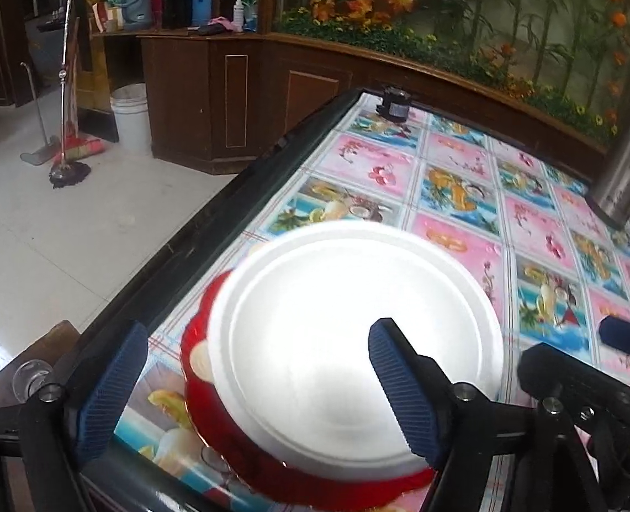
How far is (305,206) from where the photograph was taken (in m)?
0.386

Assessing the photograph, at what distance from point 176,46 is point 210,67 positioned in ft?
0.654

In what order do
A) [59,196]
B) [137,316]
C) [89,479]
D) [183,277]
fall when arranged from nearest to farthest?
[89,479] < [137,316] < [183,277] < [59,196]

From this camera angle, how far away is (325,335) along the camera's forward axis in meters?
0.204

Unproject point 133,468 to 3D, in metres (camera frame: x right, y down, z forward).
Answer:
(-0.109, 0.142, 0.166)

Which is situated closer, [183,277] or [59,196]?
[183,277]

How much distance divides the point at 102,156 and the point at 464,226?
6.556ft

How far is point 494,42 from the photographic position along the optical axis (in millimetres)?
1059

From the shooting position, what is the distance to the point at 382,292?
216mm

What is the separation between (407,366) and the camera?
8.9 cm

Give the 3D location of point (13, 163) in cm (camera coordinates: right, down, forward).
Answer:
(-194.5, -58.0, 151.5)

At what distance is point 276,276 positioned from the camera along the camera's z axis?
0.198m

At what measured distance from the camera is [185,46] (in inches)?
48.00

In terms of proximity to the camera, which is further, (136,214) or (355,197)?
(136,214)

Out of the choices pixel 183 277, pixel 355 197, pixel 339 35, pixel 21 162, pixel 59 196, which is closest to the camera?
pixel 183 277

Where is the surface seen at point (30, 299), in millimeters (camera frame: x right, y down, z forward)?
(-1071, 195, 964)

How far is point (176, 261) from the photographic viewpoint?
29.8 centimetres

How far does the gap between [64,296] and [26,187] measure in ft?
3.068

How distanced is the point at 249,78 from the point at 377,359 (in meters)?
1.561

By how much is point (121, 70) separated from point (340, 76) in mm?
1338

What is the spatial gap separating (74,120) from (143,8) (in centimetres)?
94.2

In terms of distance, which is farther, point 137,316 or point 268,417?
point 137,316

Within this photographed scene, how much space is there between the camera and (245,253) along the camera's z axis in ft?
1.048
